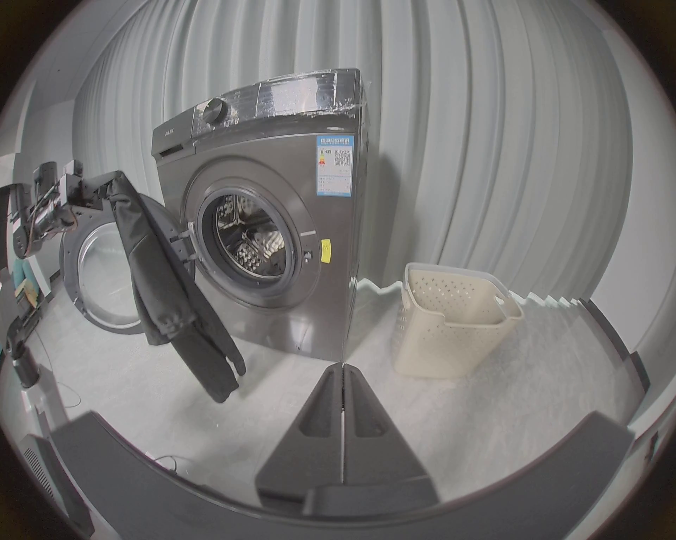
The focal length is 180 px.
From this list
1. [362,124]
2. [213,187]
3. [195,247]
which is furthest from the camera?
[195,247]

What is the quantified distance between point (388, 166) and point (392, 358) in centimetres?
84.0

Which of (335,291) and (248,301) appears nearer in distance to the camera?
(335,291)

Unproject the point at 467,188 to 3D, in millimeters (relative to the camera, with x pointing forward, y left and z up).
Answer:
(734, -627, 395)

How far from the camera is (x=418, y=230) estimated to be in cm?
92.0

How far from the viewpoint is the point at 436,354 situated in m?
0.524

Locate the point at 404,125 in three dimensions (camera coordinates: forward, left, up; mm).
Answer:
(635, -283, 624)

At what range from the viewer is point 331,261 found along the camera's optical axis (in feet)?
1.366

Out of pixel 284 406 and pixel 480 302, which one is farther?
pixel 480 302

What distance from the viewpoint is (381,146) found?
0.741 meters

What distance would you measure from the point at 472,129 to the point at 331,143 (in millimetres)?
808

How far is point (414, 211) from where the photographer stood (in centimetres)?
89.1

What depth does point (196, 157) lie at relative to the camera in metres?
0.331

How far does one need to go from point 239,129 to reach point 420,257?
99.0 cm

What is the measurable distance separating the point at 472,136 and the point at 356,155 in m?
0.781

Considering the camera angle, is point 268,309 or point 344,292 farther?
point 268,309

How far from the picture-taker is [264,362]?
656 millimetres

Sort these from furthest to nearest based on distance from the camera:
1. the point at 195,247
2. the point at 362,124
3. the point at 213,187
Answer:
the point at 195,247
the point at 213,187
the point at 362,124

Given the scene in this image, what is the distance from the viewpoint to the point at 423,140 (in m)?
0.690

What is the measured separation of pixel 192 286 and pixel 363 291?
88.4 cm

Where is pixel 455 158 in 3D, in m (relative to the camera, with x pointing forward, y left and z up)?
(0.666, -0.536, 0.508)

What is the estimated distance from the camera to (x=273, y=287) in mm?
504

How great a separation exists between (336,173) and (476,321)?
30.80 inches
